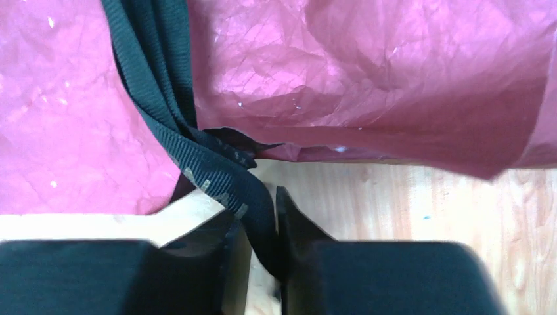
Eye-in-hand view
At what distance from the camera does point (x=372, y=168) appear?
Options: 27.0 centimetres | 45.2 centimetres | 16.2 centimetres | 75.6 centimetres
16.2 centimetres

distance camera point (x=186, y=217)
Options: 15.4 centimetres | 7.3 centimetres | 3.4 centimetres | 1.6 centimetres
15.4 centimetres

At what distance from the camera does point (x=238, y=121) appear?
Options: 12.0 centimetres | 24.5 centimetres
12.0 centimetres

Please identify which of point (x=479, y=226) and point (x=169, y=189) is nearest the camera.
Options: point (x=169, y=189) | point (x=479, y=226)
point (x=169, y=189)

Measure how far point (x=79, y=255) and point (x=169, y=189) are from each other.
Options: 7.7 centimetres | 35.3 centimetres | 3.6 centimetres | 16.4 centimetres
7.7 centimetres

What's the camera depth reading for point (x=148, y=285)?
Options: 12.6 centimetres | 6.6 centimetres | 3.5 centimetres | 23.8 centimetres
3.5 centimetres

